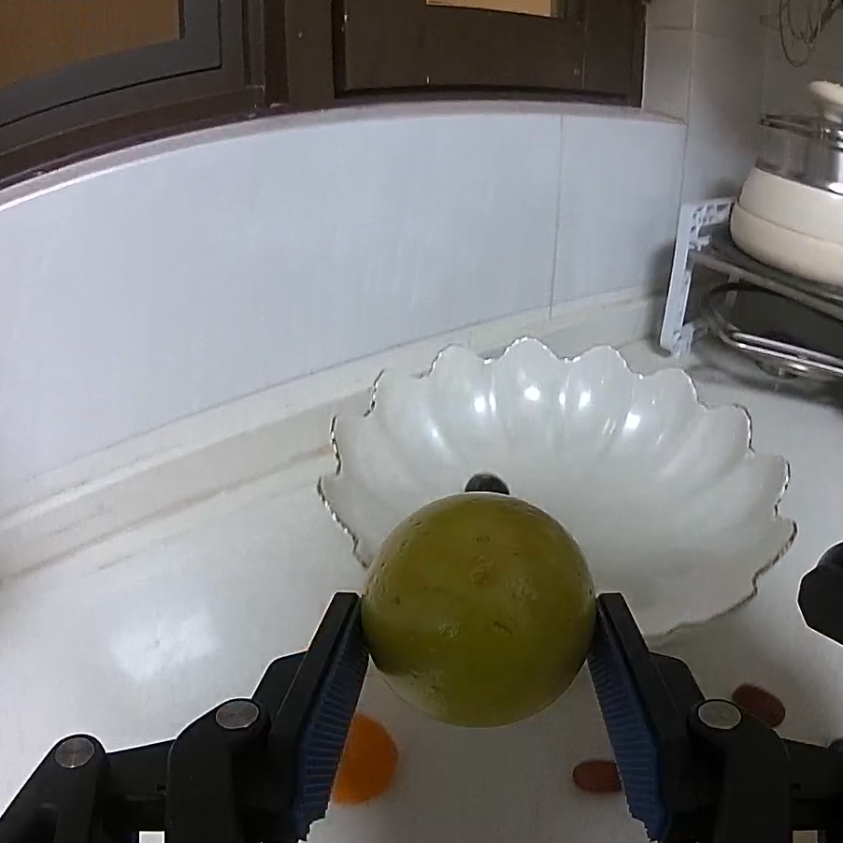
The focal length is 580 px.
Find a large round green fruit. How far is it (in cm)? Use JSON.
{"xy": [479, 607], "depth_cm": 9.7}
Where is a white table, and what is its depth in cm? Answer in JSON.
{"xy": [110, 648], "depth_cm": 28.9}
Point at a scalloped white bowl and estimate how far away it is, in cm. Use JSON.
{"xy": [671, 423], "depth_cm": 41.2}
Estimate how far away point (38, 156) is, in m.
0.297
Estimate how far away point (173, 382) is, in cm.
35.9
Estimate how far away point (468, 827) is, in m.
0.224
